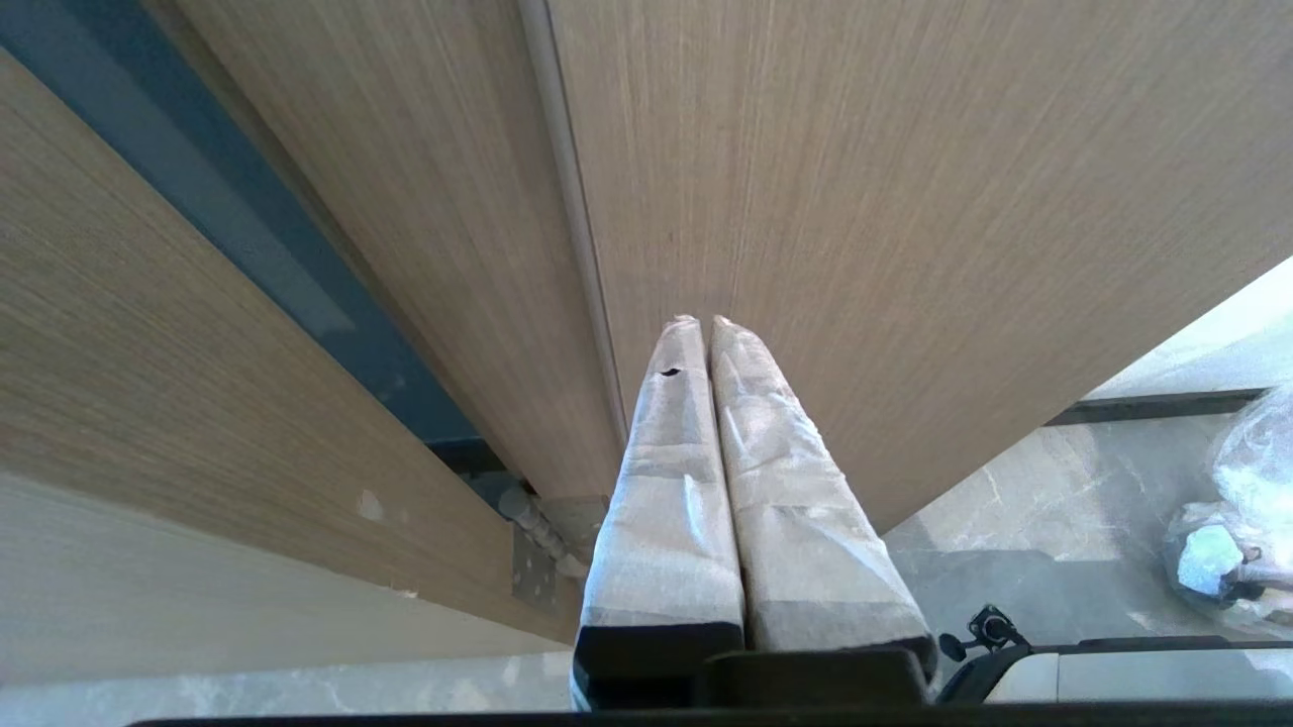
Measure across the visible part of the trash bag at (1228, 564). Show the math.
Physical size ~ 12.4 cm
Edge pixels: (1228, 502), (1228, 626)
Size in the image = 626 - 502 = 124 px
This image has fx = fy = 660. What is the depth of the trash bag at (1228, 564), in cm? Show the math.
Distance = focal length * physical size / size in the image = 660 * 12.4 / 124 = 66.0 cm
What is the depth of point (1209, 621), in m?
0.658
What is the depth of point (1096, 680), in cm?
42.2
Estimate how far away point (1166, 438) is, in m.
0.739
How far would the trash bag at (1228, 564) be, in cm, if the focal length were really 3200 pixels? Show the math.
Distance = focal length * physical size / size in the image = 3200 * 12.4 / 124 = 320.0 cm
